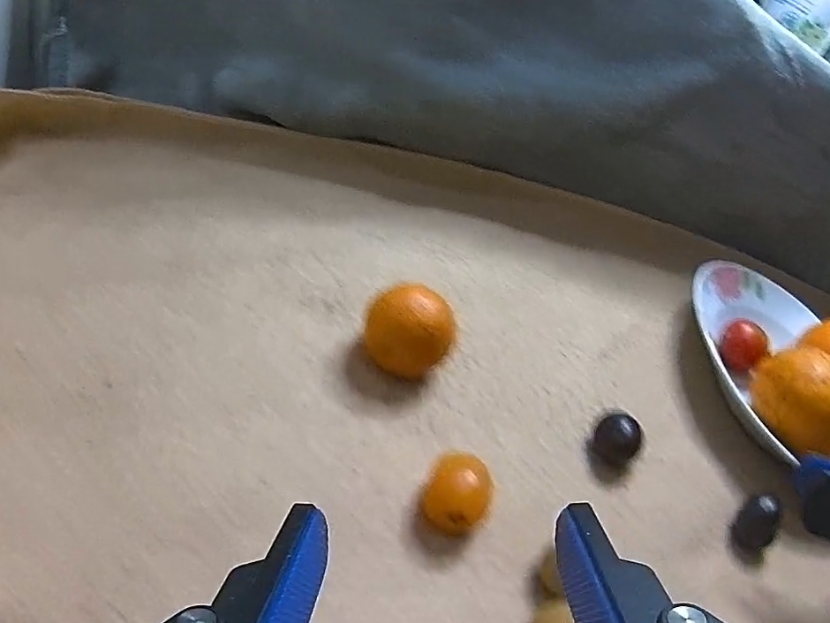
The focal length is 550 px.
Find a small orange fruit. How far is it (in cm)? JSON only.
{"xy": [456, 492], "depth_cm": 17.1}
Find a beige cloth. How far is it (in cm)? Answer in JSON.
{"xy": [101, 408], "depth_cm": 16.0}
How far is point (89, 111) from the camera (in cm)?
22.3
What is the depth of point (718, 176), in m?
0.309
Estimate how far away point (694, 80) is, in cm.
25.8
